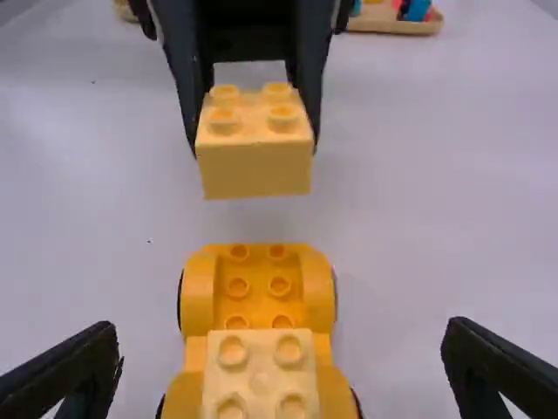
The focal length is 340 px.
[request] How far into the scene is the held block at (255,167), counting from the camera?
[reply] 10 cm
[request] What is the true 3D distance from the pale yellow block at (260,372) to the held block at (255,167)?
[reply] 6 cm
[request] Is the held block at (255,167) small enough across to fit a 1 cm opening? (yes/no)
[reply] no
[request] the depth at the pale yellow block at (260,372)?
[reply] 10 cm
